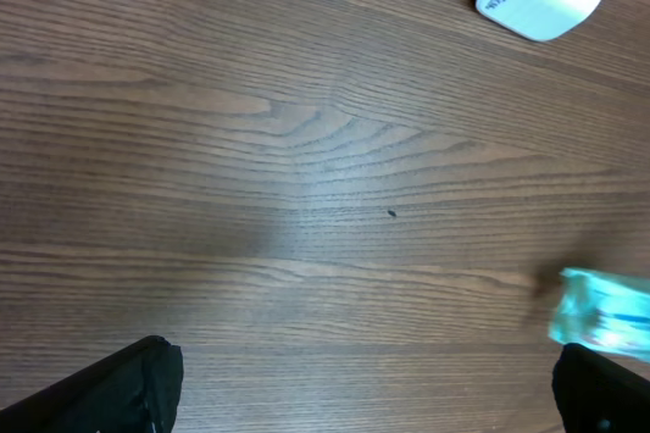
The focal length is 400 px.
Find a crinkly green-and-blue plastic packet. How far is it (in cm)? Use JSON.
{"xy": [623, 315], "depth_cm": 34.2}
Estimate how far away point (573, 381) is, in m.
0.088
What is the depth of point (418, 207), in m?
0.353
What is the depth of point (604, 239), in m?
0.429
